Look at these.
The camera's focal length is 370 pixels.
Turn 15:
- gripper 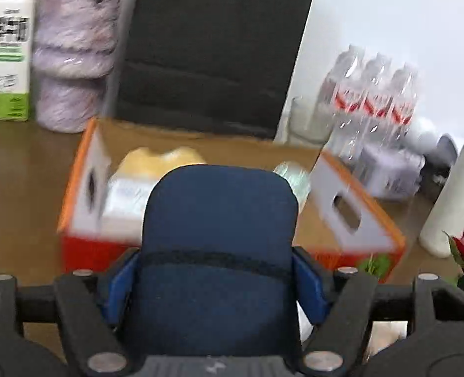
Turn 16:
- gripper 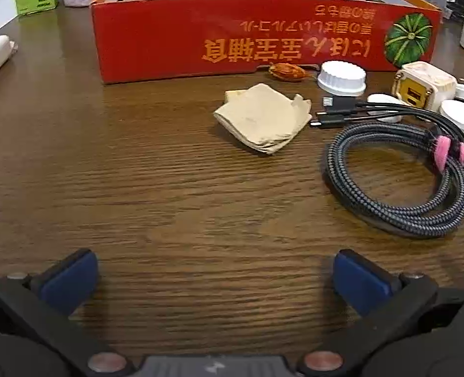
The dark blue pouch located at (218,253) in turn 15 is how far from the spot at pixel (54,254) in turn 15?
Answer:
259mm
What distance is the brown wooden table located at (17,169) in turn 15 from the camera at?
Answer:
417mm
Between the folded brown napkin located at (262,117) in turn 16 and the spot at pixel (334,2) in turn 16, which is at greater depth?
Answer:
the spot at pixel (334,2) in turn 16
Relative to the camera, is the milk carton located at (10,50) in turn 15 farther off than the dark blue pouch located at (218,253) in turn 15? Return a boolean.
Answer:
true
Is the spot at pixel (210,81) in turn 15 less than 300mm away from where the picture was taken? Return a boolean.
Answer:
false
